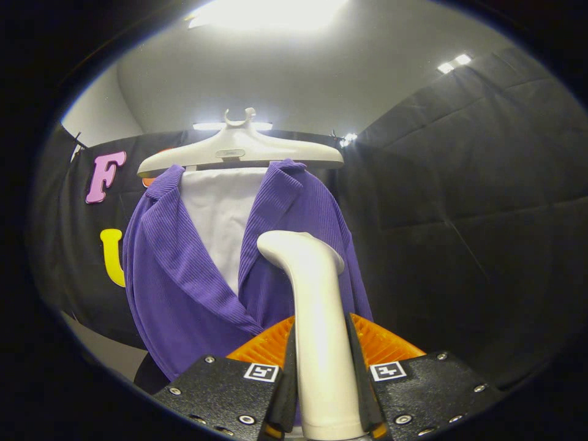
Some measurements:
How far from the camera would you say the white board @ 220,214 is, in centimeters? Tell me briefly. Answer: Close to 26.4 cm.
Quick one: depth of the garment steamer @ 312,288, in centimeters? Tell me briefly. Answer: 12.5 cm.
which one closer to camera, the spot at 487,212 or the purple ribbed jacket @ 184,288? Tell me briefly. Answer: Should be the purple ribbed jacket @ 184,288.
What's the depth of the spot at 225,202 in this frame, in centimeters? Answer in a sentence. Answer: I'd say 27.0 cm.
What's the distance between the white board @ 220,214 and the spot at 175,260, in centimeters? Tell me briefly. Answer: ~9.4 cm
Measure how much further back the spot at 340,103 is relative to the spot at 381,236. Use centimeters. Tell me briefly. Answer: Close to 146.3 cm.
Is the spot at 192,320 at less than 50 cm from the camera? Reply YES or NO. Answer: YES
